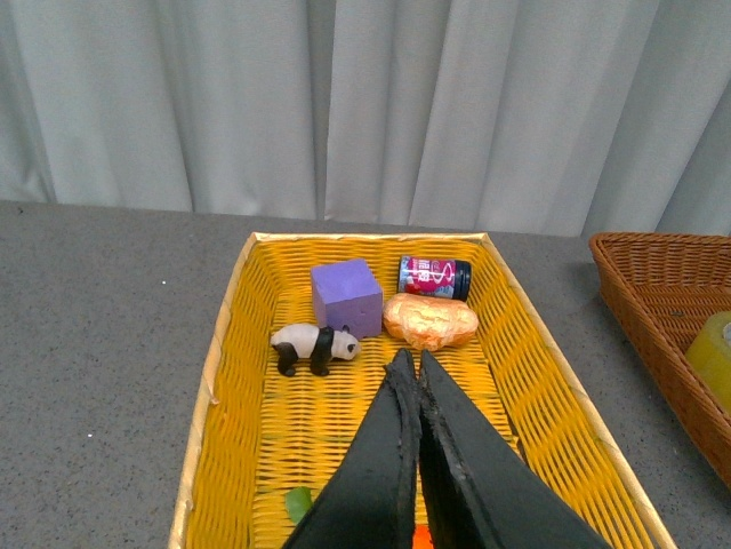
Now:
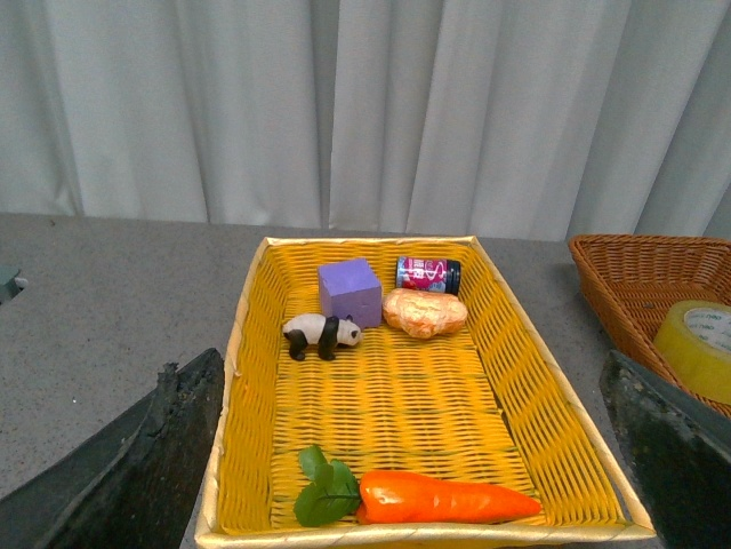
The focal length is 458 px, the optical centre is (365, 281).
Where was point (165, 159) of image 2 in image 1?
[143, 142]
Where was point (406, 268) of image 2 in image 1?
[409, 269]
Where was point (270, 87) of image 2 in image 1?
[259, 62]
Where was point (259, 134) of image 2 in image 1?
[248, 115]
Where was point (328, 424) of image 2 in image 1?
[320, 455]
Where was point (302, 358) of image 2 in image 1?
[292, 373]
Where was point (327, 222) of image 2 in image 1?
[323, 213]
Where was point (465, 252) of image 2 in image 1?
[475, 251]
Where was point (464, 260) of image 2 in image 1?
[474, 260]
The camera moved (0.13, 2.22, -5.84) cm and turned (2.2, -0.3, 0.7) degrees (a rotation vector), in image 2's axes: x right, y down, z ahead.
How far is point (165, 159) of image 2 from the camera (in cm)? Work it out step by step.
In image 1: (143, 142)
Lens distortion: small
Corrected for the turn = (143, 142) rotated by (-2.2, 0.3, -0.7) degrees = (147, 164)
Shift in x = 147 − 165 = -18 px
Pixels from centre = 147 − 365 = -218 px
Depth = (focal length × move right − pixels from centre × move ahead) ÷ shift = (458 × 0.13 − (-218) × (-5.84)) ÷ (-18) = (59.54 − 1273.12) ÷ (-18) = -1213.58 ÷ (-18) = 67.4 cm
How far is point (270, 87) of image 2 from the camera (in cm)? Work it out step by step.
In image 1: (259, 62)
Lens distortion: small
Corrected for the turn = (259, 62) rotated by (-2.2, 0.3, -0.7) degrees = (261, 85)
Shift in x = 261 − 270 = -9 px, too small to triangulate
Estimated depth ≈ 62.3 cm
